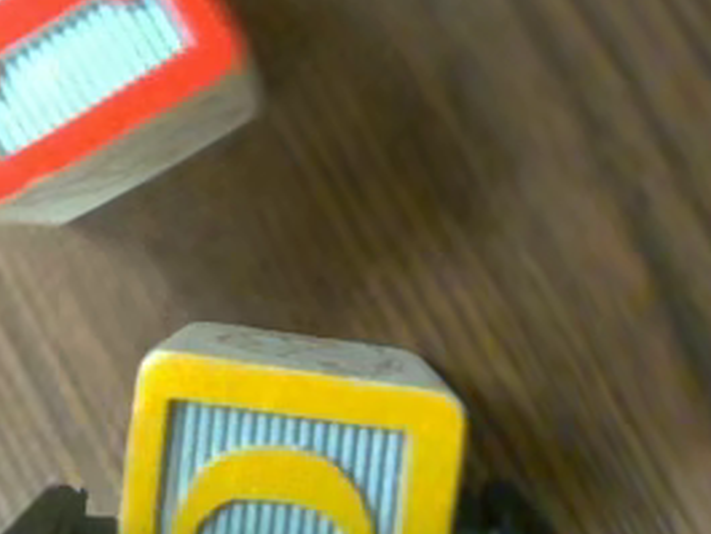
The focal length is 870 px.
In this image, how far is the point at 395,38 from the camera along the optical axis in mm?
110

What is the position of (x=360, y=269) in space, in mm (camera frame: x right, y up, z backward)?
(0, 0, -110)

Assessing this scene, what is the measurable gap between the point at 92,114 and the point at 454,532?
0.166 feet

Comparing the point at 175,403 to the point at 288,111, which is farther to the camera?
the point at 288,111

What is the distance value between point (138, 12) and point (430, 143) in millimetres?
44

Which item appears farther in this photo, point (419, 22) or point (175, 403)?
point (419, 22)

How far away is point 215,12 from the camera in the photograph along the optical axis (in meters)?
0.079

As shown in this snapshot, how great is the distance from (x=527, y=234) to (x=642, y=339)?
1.9 centimetres

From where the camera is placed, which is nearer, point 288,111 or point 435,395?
point 435,395

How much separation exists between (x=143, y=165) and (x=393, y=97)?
3.3 cm

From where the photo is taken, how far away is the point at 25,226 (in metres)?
0.108

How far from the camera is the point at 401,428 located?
8.0cm

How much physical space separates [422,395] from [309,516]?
0.049ft

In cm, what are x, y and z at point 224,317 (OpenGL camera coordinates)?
(-1.7, -0.6, -11.0)

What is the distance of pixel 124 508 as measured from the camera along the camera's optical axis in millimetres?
79

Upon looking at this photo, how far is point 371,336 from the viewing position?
111 mm

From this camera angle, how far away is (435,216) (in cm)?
11.1

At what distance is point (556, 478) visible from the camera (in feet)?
0.369

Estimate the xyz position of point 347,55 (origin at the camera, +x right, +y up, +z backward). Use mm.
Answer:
(-1, 27, -110)

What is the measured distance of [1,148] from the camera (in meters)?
0.079
